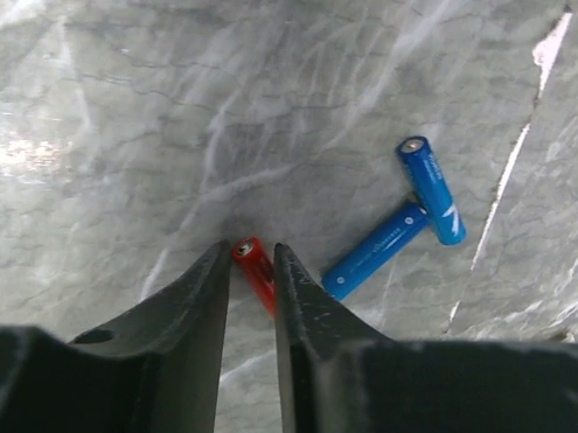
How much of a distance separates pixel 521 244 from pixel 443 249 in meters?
0.036

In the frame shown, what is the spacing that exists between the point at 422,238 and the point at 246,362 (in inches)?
3.21

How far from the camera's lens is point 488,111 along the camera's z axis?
0.155m

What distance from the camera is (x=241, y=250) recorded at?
5.96 inches

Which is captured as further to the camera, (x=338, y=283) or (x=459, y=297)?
(x=459, y=297)

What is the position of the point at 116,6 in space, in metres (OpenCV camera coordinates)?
(-0.044, -0.053, 0.111)

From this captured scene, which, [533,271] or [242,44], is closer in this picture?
[242,44]

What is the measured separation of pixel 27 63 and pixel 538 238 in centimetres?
19.1

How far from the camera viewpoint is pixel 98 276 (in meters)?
0.144

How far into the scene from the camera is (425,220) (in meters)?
0.159

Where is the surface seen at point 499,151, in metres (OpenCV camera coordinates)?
(0.075, -0.023, 0.164)

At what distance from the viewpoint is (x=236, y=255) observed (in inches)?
5.94

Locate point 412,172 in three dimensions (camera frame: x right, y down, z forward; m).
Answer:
(0.040, -0.015, 0.151)

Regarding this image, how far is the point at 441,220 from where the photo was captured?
0.159 meters

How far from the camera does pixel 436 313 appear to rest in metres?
0.193

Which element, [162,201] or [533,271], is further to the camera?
[533,271]

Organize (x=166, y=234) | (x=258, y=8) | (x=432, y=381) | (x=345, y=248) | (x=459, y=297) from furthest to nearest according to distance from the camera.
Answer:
(x=459, y=297), (x=345, y=248), (x=166, y=234), (x=258, y=8), (x=432, y=381)

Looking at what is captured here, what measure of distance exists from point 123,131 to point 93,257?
42 mm

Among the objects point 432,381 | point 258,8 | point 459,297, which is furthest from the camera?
point 459,297

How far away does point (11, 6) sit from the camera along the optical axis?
0.345ft

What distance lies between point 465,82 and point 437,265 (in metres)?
0.071

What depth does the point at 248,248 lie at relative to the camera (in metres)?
0.150

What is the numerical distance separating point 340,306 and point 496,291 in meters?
0.130
